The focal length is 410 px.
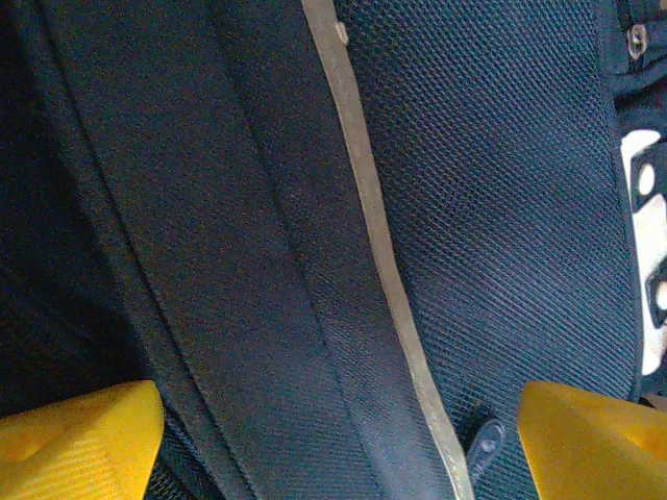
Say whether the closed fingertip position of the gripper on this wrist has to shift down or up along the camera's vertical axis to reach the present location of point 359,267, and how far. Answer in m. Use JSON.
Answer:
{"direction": "up", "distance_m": 0.030}

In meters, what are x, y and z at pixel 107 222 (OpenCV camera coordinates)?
(-0.045, -0.006, 0.082)

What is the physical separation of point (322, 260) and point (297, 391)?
0.035m

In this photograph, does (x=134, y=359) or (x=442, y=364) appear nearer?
(x=134, y=359)

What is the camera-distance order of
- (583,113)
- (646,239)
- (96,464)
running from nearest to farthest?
(96,464) → (583,113) → (646,239)

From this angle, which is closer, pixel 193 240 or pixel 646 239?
pixel 193 240

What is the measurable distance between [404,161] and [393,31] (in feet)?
0.106

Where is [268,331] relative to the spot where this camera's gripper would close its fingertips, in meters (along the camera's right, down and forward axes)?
(-0.017, -0.014, 0.009)

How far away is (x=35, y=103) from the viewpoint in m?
0.076

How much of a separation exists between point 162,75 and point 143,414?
7.1 centimetres

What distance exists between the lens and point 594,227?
14.9cm

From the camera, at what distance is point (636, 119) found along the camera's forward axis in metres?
0.172

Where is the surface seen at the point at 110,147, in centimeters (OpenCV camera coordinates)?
(-4.4, -2.1, 8.2)

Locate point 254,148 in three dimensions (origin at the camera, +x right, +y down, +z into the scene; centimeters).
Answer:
(-1.8, -2.5, 9.7)

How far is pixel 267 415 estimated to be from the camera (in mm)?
105

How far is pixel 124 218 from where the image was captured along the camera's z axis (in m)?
0.084

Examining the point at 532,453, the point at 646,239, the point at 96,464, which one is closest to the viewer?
the point at 96,464

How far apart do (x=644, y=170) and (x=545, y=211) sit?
0.080 metres

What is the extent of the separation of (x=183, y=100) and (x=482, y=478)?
14.8 centimetres

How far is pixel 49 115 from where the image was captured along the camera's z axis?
0.076 m

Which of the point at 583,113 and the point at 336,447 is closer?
the point at 336,447

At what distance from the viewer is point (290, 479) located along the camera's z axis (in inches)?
4.37

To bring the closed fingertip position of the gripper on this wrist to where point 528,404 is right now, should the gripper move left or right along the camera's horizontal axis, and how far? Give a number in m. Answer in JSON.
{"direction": "right", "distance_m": 0.042}

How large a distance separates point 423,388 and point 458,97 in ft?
0.282

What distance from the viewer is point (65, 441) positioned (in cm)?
6.5

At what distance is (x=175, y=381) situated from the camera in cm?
9.1

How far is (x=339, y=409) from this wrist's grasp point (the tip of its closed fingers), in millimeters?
24
